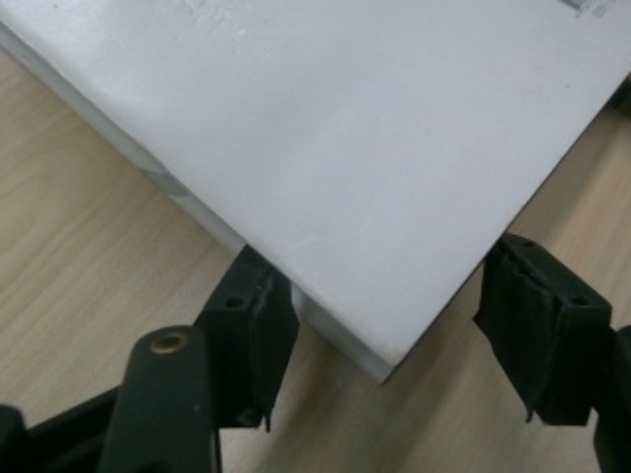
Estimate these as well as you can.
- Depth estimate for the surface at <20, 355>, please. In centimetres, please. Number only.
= 12.6
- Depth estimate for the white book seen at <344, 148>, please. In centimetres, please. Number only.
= 9.1
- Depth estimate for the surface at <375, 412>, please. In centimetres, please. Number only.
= 11.2
